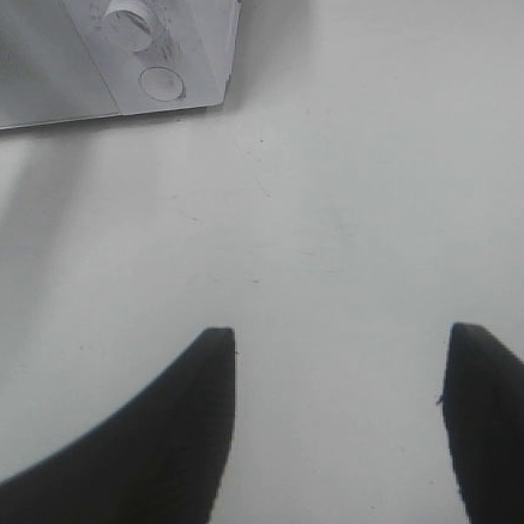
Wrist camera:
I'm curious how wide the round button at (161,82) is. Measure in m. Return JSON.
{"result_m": 0.04}
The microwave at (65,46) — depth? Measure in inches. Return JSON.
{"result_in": 19}
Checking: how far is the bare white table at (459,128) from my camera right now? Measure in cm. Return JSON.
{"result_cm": 50}
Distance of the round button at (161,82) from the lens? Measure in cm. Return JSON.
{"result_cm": 51}
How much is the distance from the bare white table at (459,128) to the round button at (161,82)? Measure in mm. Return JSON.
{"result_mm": 253}
